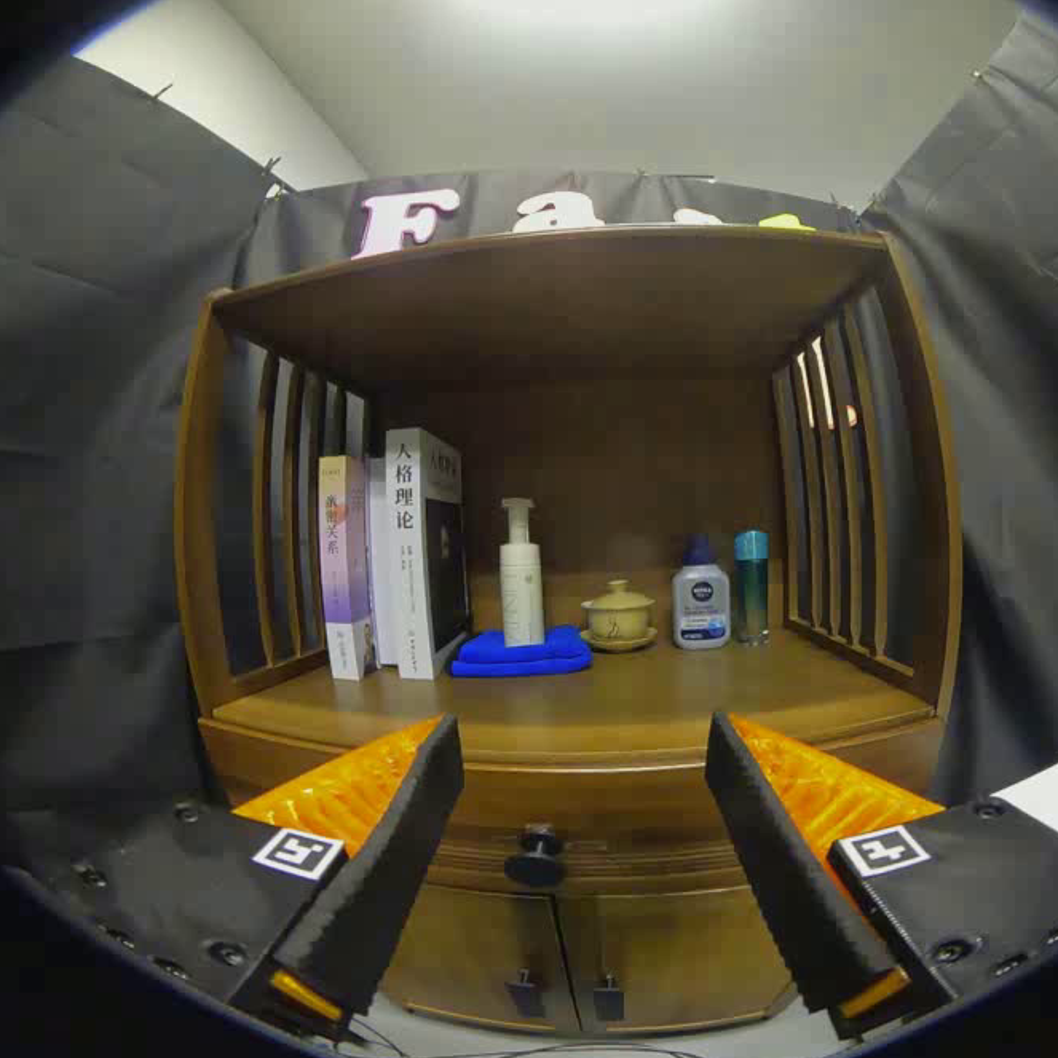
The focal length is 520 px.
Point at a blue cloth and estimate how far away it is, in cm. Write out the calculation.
Position in the image: (562, 656)
Edge pixels: (456, 657), (589, 647)
Span in pixels = √((589 - 456)² + (657 - 647)²) = 133 px
Real span ≈ 12.8 cm
Depth = focal length · real span / span in pixels = 520 · 12.8 / 133 = 50.0 cm
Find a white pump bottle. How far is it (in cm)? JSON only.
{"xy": [521, 584], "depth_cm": 53.3}
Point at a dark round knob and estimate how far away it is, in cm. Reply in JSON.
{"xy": [535, 867], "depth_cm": 24.7}
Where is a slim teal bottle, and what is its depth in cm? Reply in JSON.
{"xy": [747, 624], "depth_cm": 54.7}
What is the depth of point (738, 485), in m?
0.649
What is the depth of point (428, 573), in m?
0.471
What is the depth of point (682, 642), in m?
0.547
